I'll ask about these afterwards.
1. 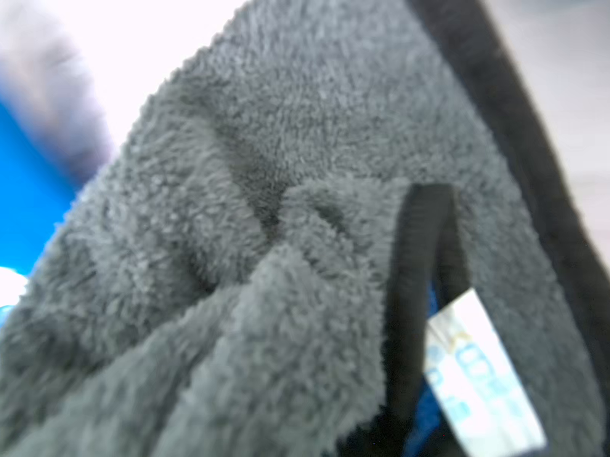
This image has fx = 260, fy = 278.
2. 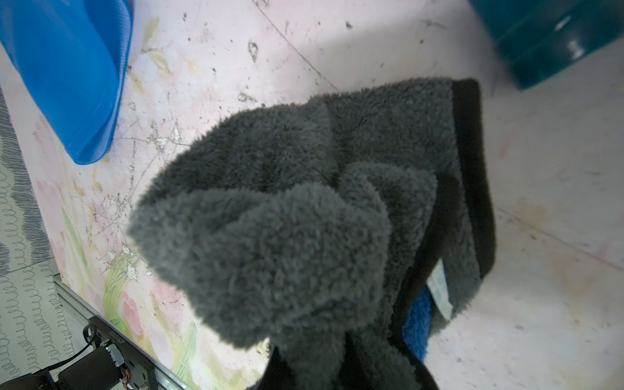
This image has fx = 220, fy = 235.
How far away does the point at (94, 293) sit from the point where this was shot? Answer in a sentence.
The point at (94, 293) sits about 38 centimetres away.
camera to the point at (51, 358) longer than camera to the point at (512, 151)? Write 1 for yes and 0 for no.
1
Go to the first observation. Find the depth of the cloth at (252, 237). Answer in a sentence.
That's 7 centimetres.
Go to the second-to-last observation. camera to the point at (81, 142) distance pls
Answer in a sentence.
The camera is 11 centimetres from the point at (81, 142).
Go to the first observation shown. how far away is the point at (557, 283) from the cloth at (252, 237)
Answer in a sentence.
The distance is about 9 centimetres.
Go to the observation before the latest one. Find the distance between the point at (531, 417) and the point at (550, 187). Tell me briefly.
Close to 6 centimetres.
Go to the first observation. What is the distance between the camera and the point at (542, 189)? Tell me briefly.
Roughly 7 centimetres.
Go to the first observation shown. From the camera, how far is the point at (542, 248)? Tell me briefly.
7 centimetres.
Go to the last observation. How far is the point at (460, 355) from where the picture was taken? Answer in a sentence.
The depth is 12 centimetres.
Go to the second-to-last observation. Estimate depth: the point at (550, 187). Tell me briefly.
7 centimetres.
